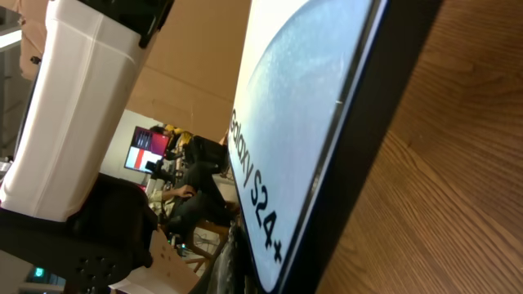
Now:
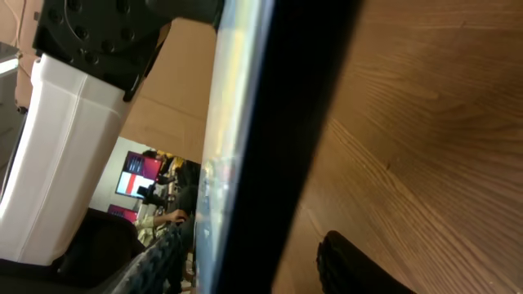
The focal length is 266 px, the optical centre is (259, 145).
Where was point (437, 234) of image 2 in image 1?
[462, 216]
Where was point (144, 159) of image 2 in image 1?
[152, 135]
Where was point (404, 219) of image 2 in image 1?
[424, 199]
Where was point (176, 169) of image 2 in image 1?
[184, 145]
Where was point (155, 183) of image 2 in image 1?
[163, 158]
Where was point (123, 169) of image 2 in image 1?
[132, 144]
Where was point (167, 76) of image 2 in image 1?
[175, 46]
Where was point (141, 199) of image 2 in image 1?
[149, 174]
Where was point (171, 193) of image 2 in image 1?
[178, 169]
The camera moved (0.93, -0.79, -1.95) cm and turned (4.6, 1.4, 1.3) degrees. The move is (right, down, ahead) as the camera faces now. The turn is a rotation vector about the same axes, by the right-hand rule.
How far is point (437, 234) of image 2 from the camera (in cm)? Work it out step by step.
Match in image 1: (462, 216)
Lens distortion: small
Without the rotation = (462, 216) rotated by (-4.6, -1.4, -1.3) degrees = (458, 233)
Disparity in x = 458 - 437 = 21 px
Pixels from centre = 458 - 259 = 199 px
Depth = (focal length * move right - pixels from centre * move ahead) / disparity = (266 * 0.93 - 199 * (-1.95)) / 21 = (247.38 - (-388.05)) / 21 = 635.43 / 21 = 30.3 cm
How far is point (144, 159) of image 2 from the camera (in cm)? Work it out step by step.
Match in image 1: (152, 135)
Lens distortion: small
Without the rotation = (152, 135) rotated by (-4.6, -1.4, -1.3) degrees = (144, 159)
Disparity in x = 144 - 144 = 0 px, too small to triangulate
Depth: about 256.2 cm
